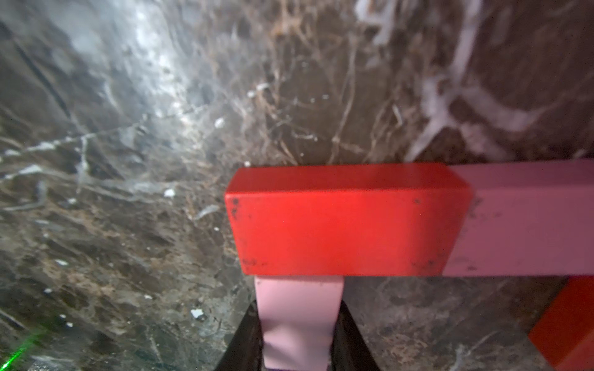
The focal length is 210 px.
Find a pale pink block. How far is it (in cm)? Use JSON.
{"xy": [299, 337], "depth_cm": 8.1}
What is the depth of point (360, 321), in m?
0.10
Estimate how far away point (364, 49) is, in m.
0.05
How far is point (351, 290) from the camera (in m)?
0.09
